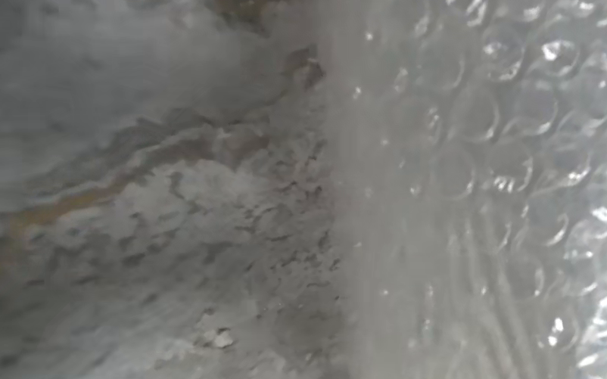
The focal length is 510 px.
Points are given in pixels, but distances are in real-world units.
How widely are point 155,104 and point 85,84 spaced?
1.1 centimetres

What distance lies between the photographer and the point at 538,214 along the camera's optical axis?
0.088m

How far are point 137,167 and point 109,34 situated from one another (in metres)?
0.021

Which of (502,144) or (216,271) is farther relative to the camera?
(216,271)

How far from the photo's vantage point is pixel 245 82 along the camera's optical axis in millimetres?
118

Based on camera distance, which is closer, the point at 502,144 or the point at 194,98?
the point at 502,144

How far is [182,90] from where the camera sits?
10.9 centimetres

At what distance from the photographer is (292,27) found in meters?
0.125

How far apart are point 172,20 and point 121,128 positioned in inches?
0.85

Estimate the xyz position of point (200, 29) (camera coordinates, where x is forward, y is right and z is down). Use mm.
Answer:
(112, -18, -28)

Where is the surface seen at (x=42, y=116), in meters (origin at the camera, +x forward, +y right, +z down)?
(0.095, -0.038, -0.010)

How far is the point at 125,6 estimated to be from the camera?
0.340 ft

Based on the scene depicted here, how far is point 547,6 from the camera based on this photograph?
0.086 m

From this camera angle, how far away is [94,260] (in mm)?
99

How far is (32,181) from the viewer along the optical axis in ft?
0.309

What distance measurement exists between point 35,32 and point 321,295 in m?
0.072
